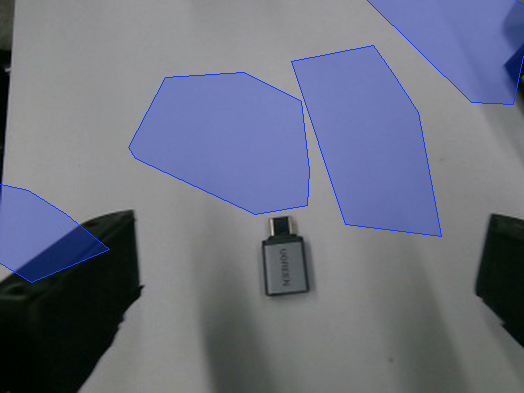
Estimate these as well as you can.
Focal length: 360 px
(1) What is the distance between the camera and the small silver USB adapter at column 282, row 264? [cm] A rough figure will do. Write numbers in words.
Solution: twelve centimetres
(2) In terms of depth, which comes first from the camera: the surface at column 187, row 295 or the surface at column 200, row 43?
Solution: the surface at column 187, row 295
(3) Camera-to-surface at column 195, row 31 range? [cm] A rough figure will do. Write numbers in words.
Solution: seventeen centimetres
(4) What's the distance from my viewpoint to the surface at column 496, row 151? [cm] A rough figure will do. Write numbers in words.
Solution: thirteen centimetres
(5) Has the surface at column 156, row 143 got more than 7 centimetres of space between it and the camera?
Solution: yes
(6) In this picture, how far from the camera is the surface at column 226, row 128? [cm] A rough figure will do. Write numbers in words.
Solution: fifteen centimetres
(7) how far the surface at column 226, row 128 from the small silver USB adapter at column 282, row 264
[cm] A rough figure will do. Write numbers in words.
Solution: six centimetres
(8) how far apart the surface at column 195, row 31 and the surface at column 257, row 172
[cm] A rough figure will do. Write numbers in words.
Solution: eight centimetres
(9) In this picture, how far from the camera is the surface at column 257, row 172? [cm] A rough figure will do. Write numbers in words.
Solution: fourteen centimetres
